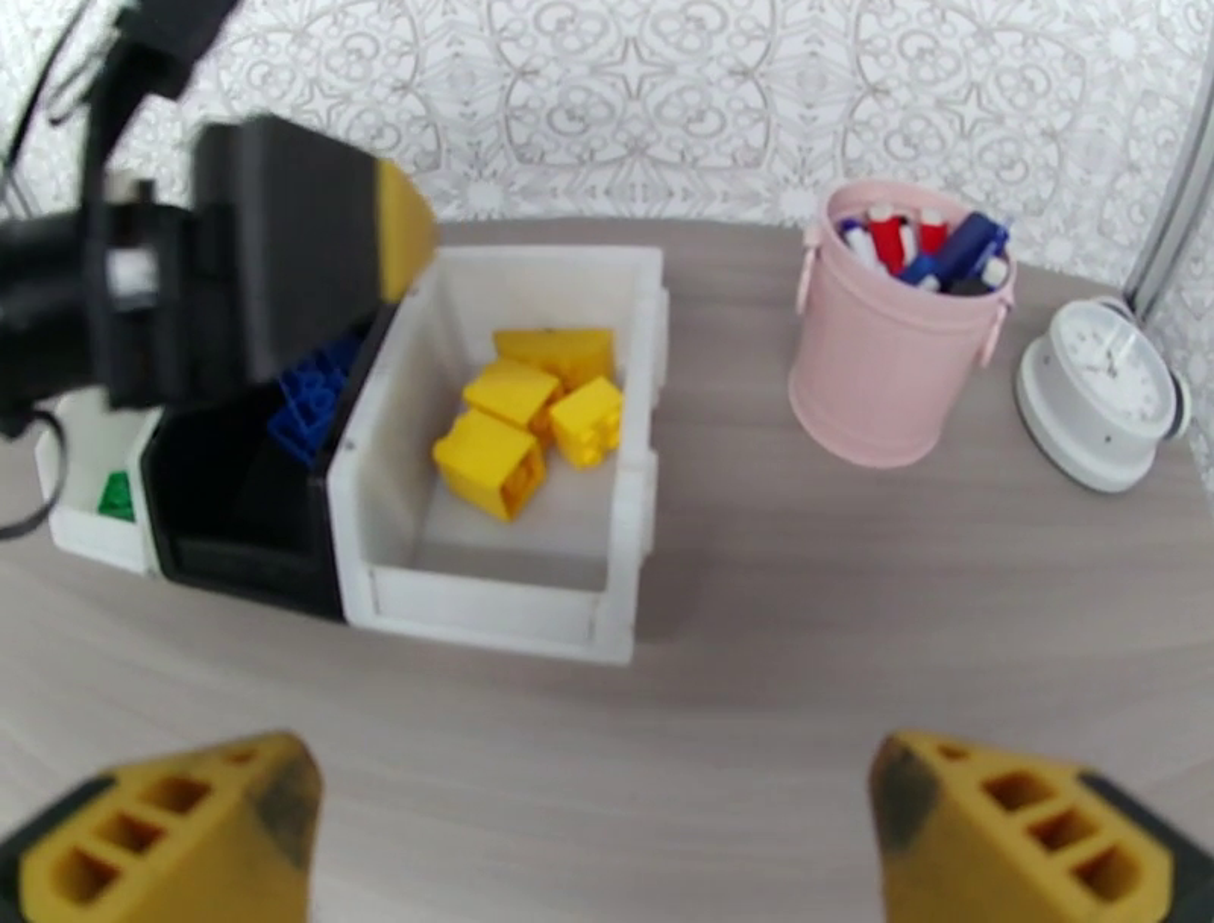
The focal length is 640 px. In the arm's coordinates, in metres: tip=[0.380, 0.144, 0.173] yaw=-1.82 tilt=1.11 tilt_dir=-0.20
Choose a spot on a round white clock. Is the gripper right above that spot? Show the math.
Round white clock: pixel (1097, 392)
Where the gripper would land: (649, 832)
Gap right in the image ~ 0.261 m
Gap up in the image ~ 0.171 m
Image right, in the arm's axes = (cos(yaw), sin(yaw)) = (cos(-1.82), sin(-1.82)) = (-0.247, -0.969)
Image up, in the arm's axes = (-sin(yaw), cos(yaw)) = (0.969, -0.247)
Move = gap right * image right + gap up * image up = 0.261 * (-0.247, -0.969) + 0.171 * (0.969, -0.247) = (0.101, -0.295) m
Goal = tip + move = (0.380, 0.144) + (0.101, -0.295) = (0.481, -0.151) m
Length of the move = sqrt(0.101**2 + (-0.295)**2) = 0.312 m
Lined up (within 0.02 m)? 0.312 >= 0.02, so no
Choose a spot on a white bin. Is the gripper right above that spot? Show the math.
White bin: pixel (578, 556)
Where the gripper would land: (649, 832)
Gap right in the image ~ -0.028 m
Gap up in the image ~ 0.125 m
Image right, in the arm's axes = (cos(yaw), sin(yaw)) = (cos(-1.82), sin(-1.82)) = (-0.247, -0.969)
Image up, in the arm's axes = (-sin(yaw), cos(yaw)) = (0.969, -0.247)
Move = gap right * image right + gap up * image up = -0.028 * (-0.247, -0.969) + 0.125 * (0.969, -0.247) = (0.128, -0.004) m
Goal = tip + move = (0.380, 0.144) + (0.128, -0.004) = (0.508, 0.140) m
Length of the move = sqrt(0.128**2 + (-0.004)**2) = 0.128 m
Lined up (within 0.02 m)? 0.128 >= 0.02, so no
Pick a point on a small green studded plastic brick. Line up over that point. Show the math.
Small green studded plastic brick: pixel (116, 498)
Where the gripper would land: (649, 832)
Gap right in the image ~ -0.315 m
Gap up in the image ~ 0.151 m
Image right, in the arm's axes = (cos(yaw), sin(yaw)) = (cos(-1.82), sin(-1.82)) = (-0.247, -0.969)
Image up, in the arm's axes = (-sin(yaw), cos(yaw)) = (0.969, -0.247)
Move = gap right * image right + gap up * image up = -0.315 * (-0.247, -0.969) + 0.151 * (0.969, -0.247) = (0.224, 0.268) m
Goal = tip + move = (0.380, 0.144) + (0.224, 0.268) = (0.604, 0.412) m
Length of the move = sqrt(0.224**2 + 0.268**2) = 0.349 m
Already lined up (within 0.02 m)? 0.349 >= 0.02, so no
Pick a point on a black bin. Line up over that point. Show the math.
Black bin: pixel (237, 510)
Where the gripper would land: (649, 832)
Gap right in the image ~ -0.224 m
Gap up in the image ~ 0.155 m
Image right, in the arm's axes = (cos(yaw), sin(yaw)) = (cos(-1.82), sin(-1.82)) = (-0.247, -0.969)
Image up, in the arm's axes = (-sin(yaw), cos(yaw)) = (0.969, -0.247)
Move = gap right * image right + gap up * image up = -0.224 * (-0.247, -0.969) + 0.155 * (0.969, -0.247) = (0.206, 0.179) m
Goal = tip + move = (0.380, 0.144) + (0.206, 0.179) = (0.586, 0.323) m
Length of the move = sqrt(0.206**2 + 0.179**2) = 0.273 m
Already lined up (within 0.02 m)? 0.273 >= 0.02, so no
